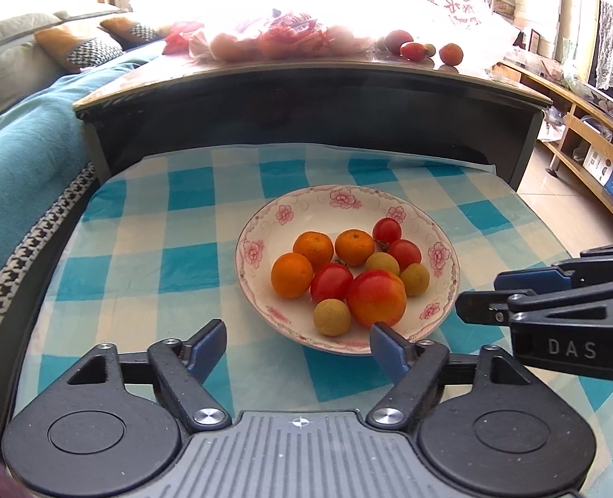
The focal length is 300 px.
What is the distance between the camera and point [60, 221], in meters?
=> 0.270 m
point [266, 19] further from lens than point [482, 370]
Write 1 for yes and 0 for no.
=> 1
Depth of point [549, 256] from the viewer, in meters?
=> 0.271 m
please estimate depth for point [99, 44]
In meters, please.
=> 0.830 m
